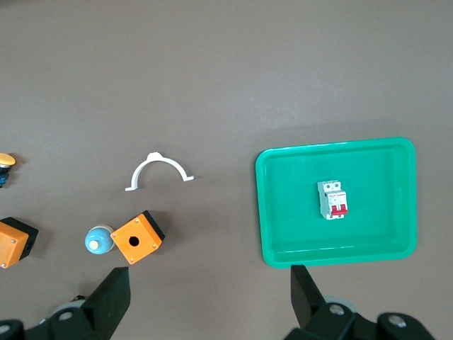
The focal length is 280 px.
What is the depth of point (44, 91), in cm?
59.3
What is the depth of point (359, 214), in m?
0.605
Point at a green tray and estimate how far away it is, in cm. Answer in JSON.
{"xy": [375, 169], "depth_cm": 59.2}
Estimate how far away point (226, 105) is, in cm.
58.6
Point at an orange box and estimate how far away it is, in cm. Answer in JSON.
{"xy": [139, 237], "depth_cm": 56.1}
